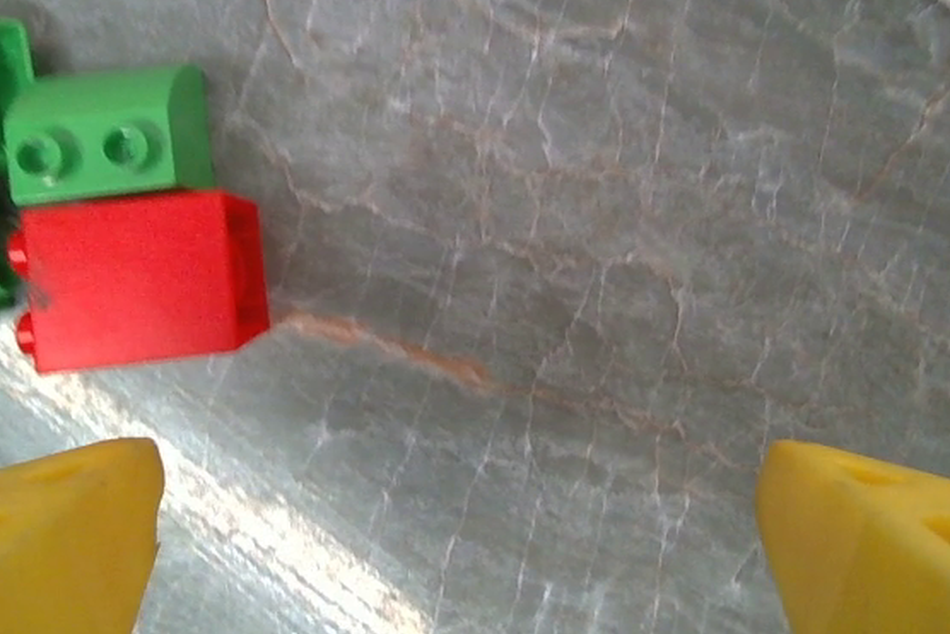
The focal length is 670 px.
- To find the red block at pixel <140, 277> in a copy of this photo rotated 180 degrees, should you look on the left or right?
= right
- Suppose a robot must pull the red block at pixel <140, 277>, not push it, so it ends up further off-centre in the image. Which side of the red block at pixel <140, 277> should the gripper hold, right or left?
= left
